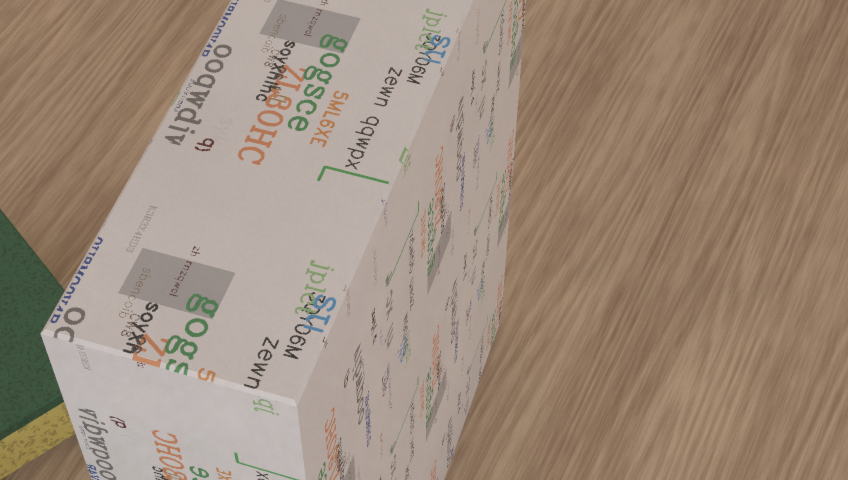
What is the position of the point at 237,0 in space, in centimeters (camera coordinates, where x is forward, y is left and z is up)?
(33.7, 4.1, 5.3)

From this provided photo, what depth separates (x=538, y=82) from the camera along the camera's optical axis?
597 millimetres

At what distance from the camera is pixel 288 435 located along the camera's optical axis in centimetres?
28.5

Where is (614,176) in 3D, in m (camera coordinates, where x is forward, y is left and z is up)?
(0.568, -0.071, 0.024)

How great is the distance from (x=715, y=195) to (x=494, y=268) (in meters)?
0.12

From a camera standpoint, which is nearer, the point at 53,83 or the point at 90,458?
the point at 90,458

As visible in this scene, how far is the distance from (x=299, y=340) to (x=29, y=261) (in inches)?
9.92

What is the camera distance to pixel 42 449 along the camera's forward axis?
19.40 inches

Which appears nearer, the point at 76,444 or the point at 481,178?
the point at 481,178

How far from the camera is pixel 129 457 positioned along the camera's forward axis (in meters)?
0.32

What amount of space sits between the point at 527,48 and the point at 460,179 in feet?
0.78

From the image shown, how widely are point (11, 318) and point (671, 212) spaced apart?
0.23 m

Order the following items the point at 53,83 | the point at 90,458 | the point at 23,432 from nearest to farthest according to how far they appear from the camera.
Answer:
the point at 90,458 < the point at 23,432 < the point at 53,83

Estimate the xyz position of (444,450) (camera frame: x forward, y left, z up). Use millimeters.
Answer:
(474, -6, -65)

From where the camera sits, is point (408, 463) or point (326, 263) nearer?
point (326, 263)

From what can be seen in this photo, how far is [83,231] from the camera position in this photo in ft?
1.81

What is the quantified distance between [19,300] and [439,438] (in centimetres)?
14.9

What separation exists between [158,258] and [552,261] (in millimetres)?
268

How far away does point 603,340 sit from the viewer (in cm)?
52.4

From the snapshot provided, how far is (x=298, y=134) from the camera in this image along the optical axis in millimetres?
313

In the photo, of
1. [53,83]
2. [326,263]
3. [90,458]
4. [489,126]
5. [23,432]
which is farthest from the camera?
[53,83]

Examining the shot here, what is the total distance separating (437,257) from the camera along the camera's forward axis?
0.38 metres

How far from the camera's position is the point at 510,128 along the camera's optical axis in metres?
0.44
